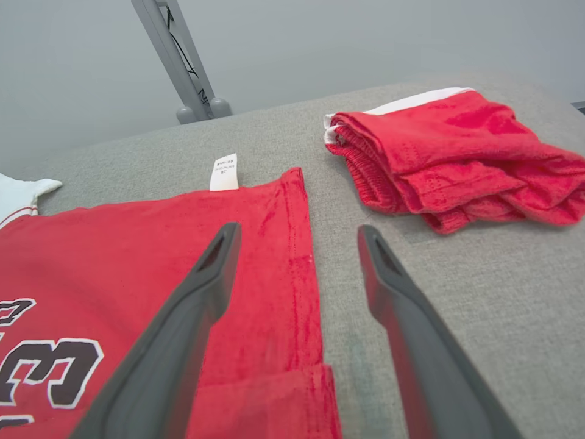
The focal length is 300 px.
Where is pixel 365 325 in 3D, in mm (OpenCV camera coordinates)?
(44, 63, 177)

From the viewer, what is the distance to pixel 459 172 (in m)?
0.177

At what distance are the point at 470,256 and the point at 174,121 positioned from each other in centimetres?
65.3

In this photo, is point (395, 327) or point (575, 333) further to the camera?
point (575, 333)

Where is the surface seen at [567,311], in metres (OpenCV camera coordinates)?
(0.156, 0.052, 0.160)

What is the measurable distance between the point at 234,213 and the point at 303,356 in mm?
123

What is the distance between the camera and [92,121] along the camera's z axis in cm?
64.6

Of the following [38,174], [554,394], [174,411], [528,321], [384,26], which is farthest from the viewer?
[384,26]

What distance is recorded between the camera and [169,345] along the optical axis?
65mm

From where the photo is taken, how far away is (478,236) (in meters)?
0.198

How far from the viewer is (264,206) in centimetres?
24.1

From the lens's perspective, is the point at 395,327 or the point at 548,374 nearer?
the point at 395,327

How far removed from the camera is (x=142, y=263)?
22.5 centimetres

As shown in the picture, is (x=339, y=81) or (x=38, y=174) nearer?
(x=38, y=174)

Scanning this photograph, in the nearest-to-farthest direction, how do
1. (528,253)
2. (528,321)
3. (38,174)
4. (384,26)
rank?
(528,321) → (528,253) → (38,174) → (384,26)

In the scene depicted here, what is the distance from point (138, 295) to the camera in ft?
0.673

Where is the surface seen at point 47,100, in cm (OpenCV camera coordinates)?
(-49.8, -24.1, 60.3)

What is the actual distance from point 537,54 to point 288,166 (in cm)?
68.0

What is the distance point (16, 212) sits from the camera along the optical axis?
0.302 m

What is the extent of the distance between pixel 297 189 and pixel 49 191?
0.285 metres

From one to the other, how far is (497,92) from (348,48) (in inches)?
13.94

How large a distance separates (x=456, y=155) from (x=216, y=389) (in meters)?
0.192

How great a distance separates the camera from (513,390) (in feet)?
0.473
